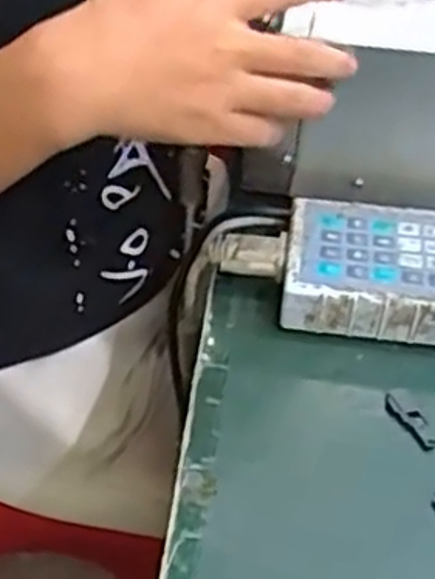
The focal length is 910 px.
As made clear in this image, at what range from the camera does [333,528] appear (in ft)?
1.291

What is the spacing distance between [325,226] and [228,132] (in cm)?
8.3

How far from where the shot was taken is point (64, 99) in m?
0.454

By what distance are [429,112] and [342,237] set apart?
8.7cm

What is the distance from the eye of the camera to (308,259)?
501 millimetres

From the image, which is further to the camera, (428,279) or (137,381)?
(137,381)

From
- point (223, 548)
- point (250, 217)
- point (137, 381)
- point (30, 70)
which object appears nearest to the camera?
point (223, 548)

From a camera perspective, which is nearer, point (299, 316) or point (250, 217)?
point (299, 316)

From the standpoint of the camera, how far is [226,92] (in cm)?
47.2

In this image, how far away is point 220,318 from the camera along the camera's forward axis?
0.497m

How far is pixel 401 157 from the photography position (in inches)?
21.84

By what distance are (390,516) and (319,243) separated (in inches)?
6.58

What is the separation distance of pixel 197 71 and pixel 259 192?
0.132 m

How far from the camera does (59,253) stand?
640 mm

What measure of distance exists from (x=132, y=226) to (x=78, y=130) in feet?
0.602

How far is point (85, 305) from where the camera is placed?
25.66 inches

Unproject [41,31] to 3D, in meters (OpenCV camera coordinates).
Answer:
(-0.085, -0.122, 0.448)

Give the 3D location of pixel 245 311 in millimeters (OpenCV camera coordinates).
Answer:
(15, 13, 504)

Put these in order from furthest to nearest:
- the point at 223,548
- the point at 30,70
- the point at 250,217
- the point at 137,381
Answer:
the point at 137,381
the point at 250,217
the point at 30,70
the point at 223,548

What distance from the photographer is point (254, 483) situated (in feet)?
1.343

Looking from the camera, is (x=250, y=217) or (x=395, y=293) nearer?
(x=395, y=293)

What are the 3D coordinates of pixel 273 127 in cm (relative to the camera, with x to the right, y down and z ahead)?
(2.8, -8.3, 48.9)

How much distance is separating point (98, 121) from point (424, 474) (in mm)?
233
